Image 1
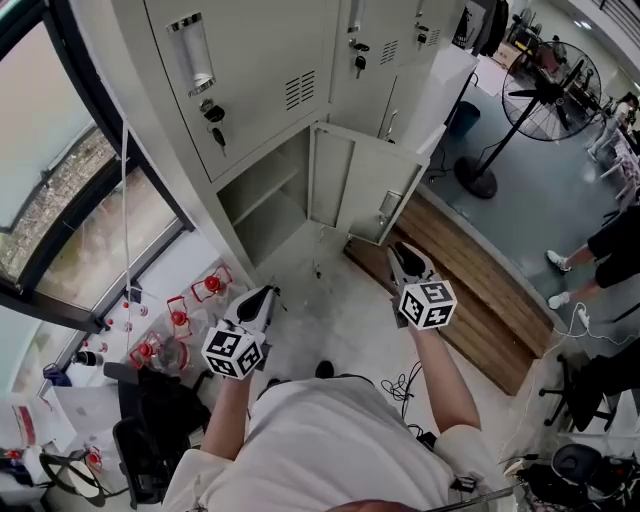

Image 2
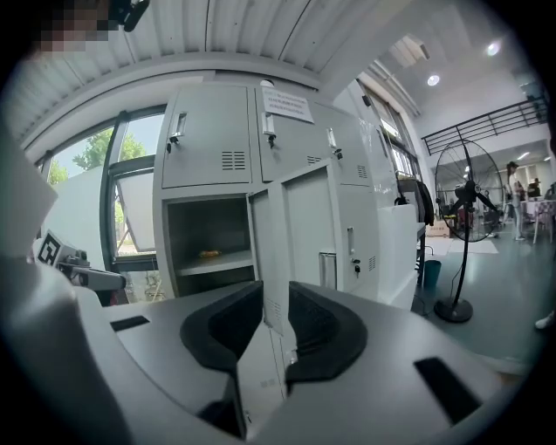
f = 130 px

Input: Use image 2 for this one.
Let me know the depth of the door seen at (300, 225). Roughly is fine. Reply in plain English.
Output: Roughly 10 in from the viewpoint.
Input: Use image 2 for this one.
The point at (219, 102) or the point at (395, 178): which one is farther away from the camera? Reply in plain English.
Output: That would be the point at (395, 178).
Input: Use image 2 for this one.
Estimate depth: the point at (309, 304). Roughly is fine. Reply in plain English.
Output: The point at (309, 304) sits about 3 in away.
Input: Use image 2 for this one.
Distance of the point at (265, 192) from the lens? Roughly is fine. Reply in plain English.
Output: Somewhere near 12 in.
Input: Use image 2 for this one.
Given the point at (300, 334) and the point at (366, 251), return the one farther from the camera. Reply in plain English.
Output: The point at (366, 251), by depth.
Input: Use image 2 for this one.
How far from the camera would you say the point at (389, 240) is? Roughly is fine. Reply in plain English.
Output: It's 23 in away.
